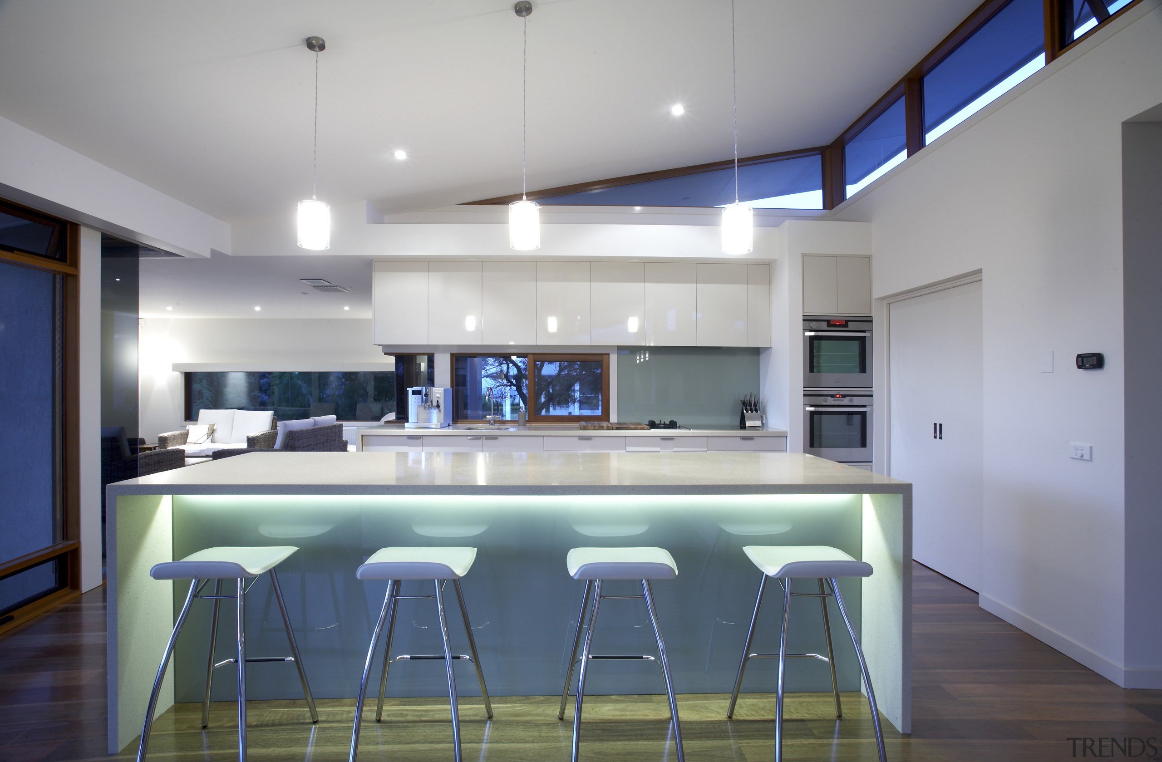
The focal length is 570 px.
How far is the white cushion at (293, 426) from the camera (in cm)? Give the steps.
Edge pixels: (273, 447), (313, 419)
Actual size ≈ 41.4 cm
Size in pixels = sqrt((313 - 273)^2 + (447 - 419)^2) = 49 px
Distance = focal length * actual size / size in pixels = 570 * 41.4 / 49 = 481.6 cm
